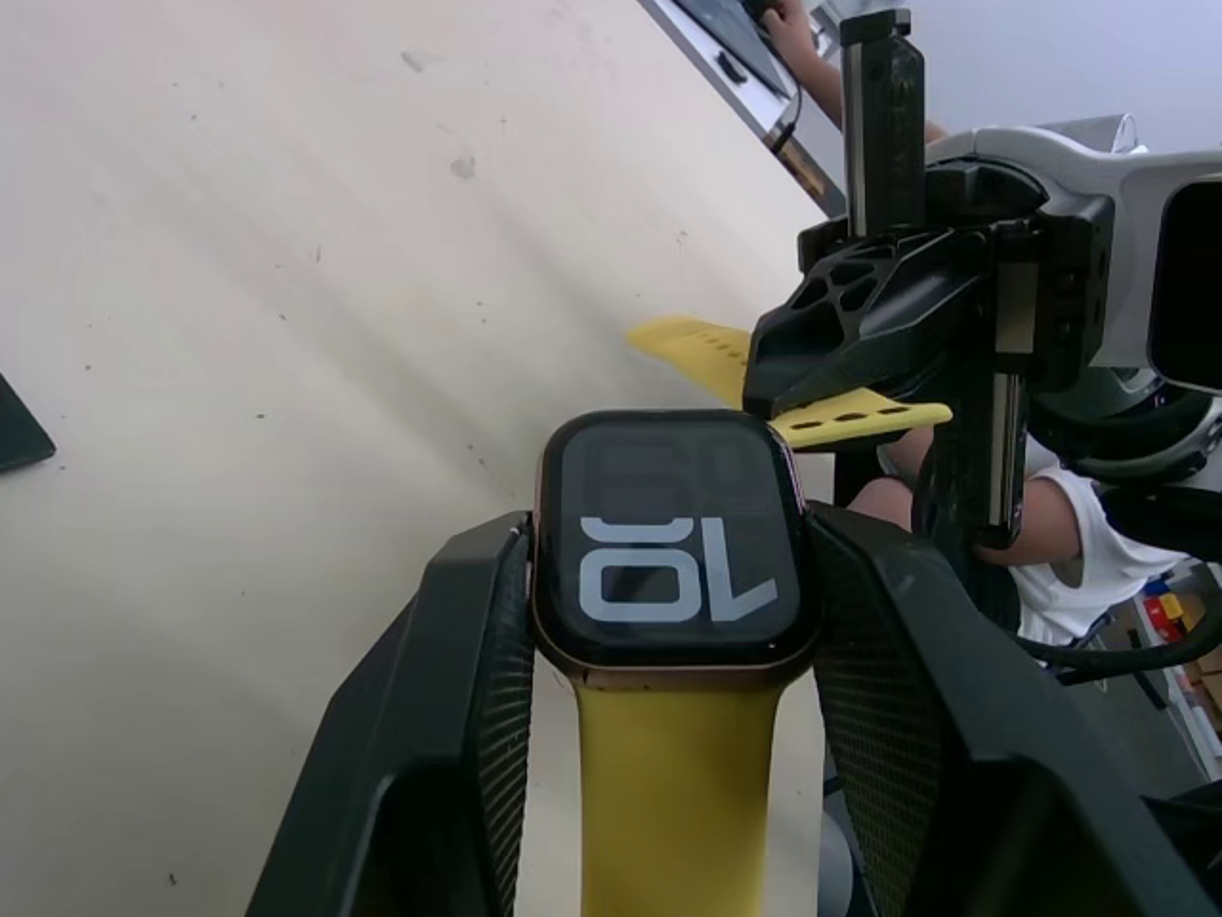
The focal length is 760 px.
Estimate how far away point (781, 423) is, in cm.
12.8
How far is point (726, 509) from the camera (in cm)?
9.5
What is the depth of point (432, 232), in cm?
24.0
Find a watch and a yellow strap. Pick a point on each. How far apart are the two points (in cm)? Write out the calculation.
Watch: pixel (673, 572), depth ≈ 8.9 cm
Yellow strap: pixel (673, 759), depth ≈ 8.5 cm
Gap in the image plane ≈ 2.1 cm
Depth gap = 8.9 - 8.5 = 0.4 cm
Distance = sqrt(gap in the image plane^2 + depth gap^2) = sqrt(2.1^2 + 0.4^2) = 2.1 cm
